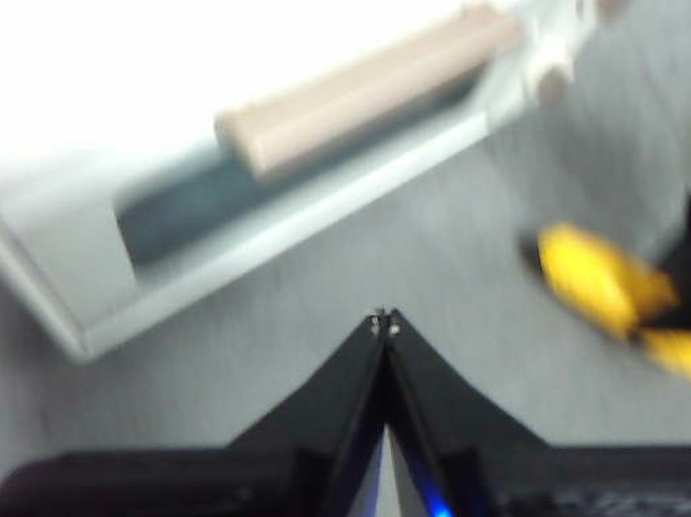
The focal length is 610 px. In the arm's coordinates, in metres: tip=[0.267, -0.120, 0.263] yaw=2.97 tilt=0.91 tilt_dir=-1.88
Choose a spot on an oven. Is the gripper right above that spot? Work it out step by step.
Oven: at (349, 193)
Spot straight below the gripper: (304, 495)
Error right in the picture ≈ 0.013 m
Error up in the picture ≈ 0.165 m
Picture right, in the arm's axes = (cos(yaw), sin(yaw)) = (cos(2.97), sin(2.97)) = (-0.985, 0.171)
Picture up, in the arm's axes = (-sin(yaw), cos(yaw)) = (-0.171, -0.985)
Move = error right · picture right + error up · picture up = 0.013 · (-0.985, 0.171) + 0.165 · (-0.171, -0.985) = (-0.041, -0.160) m
New position = tip + move = (0.267, -0.120) + (-0.041, -0.160) = (0.226, -0.280) m
Length of the move = √((-0.041)² + (-0.160)²) = 0.165 m
Lined up (within 0.02 m)? 0.165 ≥ 0.02, so no
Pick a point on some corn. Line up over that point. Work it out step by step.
Corn: at (590, 273)
Spot straight below the gripper: (304, 495)
Error right in the picture ≈ 0.173 m
Error up in the picture ≈ 0.128 m
Picture right, in the arm's axes = (cos(yaw), sin(yaw)) = (cos(2.97), sin(2.97)) = (-0.985, 0.171)
Picture up, in the arm's axes = (-sin(yaw), cos(yaw)) = (-0.171, -0.985)
Move = error right · picture right + error up · picture up = 0.173 · (-0.985, 0.171) + 0.128 · (-0.171, -0.985) = (-0.192, -0.096) m
New position = tip + move = (0.267, -0.120) + (-0.192, -0.096) = (0.075, -0.216) m
Length of the move = √((-0.192)² + (-0.096)²) = 0.215 m
Already lined up (within 0.02 m)? 0.215 ≥ 0.02, so no
